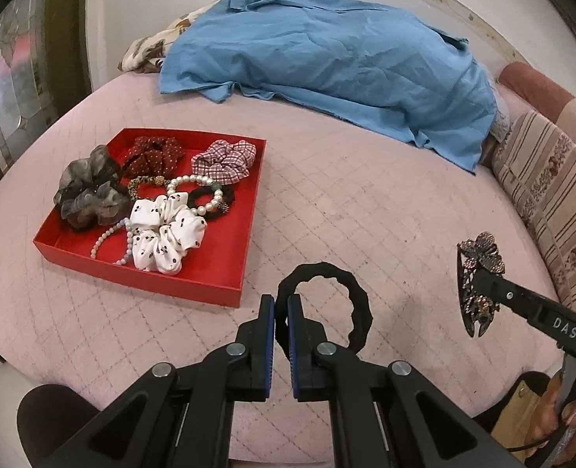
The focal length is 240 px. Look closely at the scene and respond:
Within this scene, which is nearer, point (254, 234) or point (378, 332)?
point (378, 332)

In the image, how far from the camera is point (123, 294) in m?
0.181

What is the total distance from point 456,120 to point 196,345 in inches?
32.67

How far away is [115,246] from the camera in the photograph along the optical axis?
0.673 ft

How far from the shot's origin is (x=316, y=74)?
1.638 feet

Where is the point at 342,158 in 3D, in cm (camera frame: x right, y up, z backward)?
(9.7, 13.5, -40.9)

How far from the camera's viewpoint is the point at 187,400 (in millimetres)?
59

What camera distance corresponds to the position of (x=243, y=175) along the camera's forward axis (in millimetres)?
281

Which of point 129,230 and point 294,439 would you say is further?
point 129,230

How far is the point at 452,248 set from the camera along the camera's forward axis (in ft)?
1.067

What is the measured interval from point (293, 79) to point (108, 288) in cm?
58.0

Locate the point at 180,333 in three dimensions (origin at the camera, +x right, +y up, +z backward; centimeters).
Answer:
(-9.1, -8.4, -17.6)

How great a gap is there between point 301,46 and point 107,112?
0.498 m

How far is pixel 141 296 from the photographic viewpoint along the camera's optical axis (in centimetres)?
18.6

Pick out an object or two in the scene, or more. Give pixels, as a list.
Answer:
- red tray (221,286)
- black scalloped hair tie (358,302)

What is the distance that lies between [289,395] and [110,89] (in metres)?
0.833

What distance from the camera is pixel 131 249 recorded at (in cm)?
19.5

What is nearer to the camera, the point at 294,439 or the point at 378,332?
the point at 294,439
